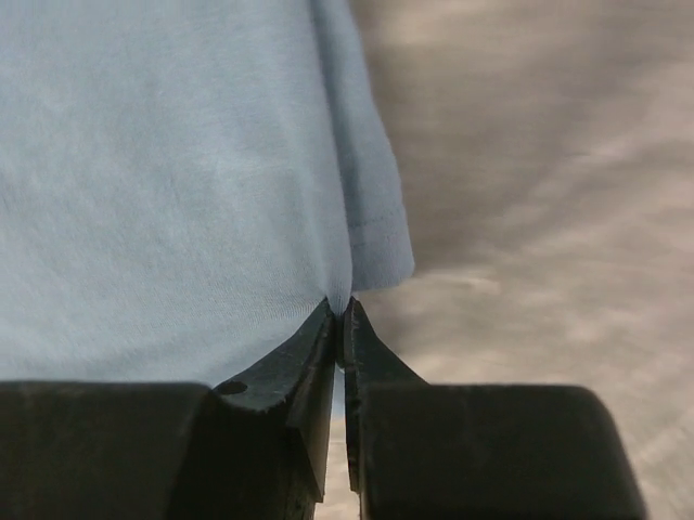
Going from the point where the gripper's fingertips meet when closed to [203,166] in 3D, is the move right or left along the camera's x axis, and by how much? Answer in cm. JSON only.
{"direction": "left", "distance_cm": 4.2}

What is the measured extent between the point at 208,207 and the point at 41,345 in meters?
0.095

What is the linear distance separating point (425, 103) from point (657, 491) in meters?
0.261

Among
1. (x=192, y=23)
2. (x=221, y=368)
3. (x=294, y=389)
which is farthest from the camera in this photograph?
(x=221, y=368)

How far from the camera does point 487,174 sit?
14.1 centimetres

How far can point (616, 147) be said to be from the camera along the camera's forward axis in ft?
0.452

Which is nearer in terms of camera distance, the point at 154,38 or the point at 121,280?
the point at 154,38

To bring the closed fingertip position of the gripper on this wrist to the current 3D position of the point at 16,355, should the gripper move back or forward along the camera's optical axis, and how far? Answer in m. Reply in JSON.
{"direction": "forward", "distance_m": 0.019}

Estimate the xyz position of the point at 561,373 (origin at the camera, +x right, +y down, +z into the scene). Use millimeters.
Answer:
(92, 52, 189)

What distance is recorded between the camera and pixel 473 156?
13.7 cm

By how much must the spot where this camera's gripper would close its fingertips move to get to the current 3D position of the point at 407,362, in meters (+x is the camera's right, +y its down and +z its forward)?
(0.027, 0.026, 0.033)

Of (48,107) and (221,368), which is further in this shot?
(221,368)

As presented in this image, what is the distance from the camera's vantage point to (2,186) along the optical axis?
0.428 feet

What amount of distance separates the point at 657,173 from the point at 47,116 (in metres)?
0.193

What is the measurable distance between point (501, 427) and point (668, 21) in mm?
142

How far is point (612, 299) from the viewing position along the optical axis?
16.9cm

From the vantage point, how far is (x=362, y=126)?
0.128 meters

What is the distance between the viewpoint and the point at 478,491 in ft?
0.095

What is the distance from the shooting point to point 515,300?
0.168 m

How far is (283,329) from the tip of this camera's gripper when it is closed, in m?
0.026

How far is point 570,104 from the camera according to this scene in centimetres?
13.0

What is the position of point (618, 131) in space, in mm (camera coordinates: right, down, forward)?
(84, -40, 135)

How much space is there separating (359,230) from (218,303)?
0.058 meters

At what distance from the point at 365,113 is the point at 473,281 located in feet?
0.248

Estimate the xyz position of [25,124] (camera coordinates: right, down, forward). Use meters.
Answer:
(-0.096, -0.039, 0.123)

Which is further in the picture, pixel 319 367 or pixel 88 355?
pixel 88 355

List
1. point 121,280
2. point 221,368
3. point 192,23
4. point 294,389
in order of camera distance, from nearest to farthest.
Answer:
1. point 294,389
2. point 192,23
3. point 121,280
4. point 221,368
